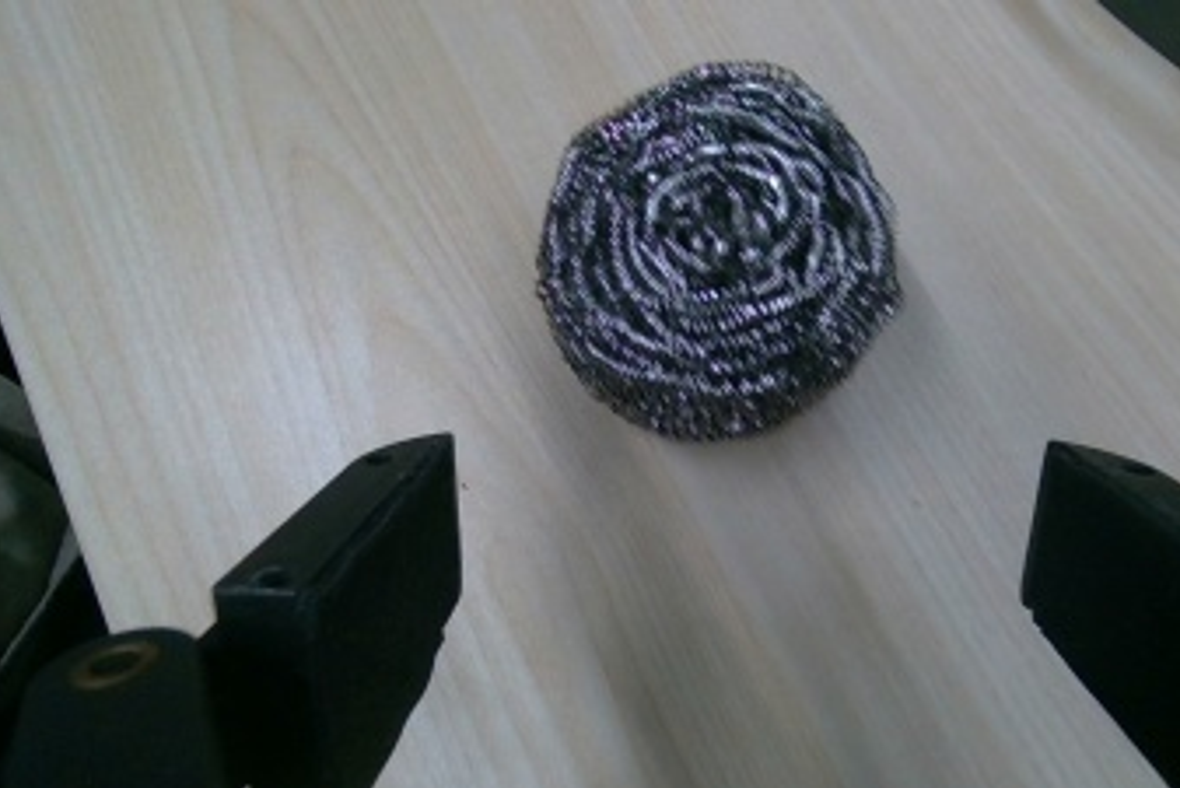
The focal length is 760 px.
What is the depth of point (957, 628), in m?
0.137
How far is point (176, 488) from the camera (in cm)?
14.7
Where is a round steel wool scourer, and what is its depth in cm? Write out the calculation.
Position in the image: (723, 292)
Edge pixels: (560, 348), (866, 164)
Apparent size = √((866 − 560)² + (348 − 164)²) = 357 px
Actual size ≈ 5.5 cm
Depth = focal length × actual size ÷ apparent size = 760 × 5.5 ÷ 357 = 11.7 cm
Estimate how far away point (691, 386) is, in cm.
11.3
